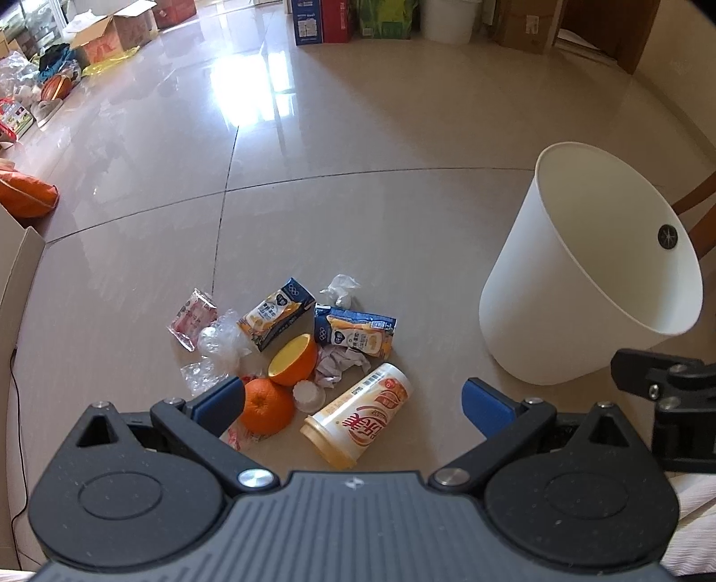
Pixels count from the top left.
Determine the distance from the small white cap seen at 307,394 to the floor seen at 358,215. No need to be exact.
32 cm
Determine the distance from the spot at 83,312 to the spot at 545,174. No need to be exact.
79 cm
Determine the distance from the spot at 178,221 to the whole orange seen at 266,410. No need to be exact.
42 cm
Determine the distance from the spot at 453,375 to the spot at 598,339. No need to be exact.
24 cm
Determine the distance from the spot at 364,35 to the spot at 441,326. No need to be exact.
119 cm
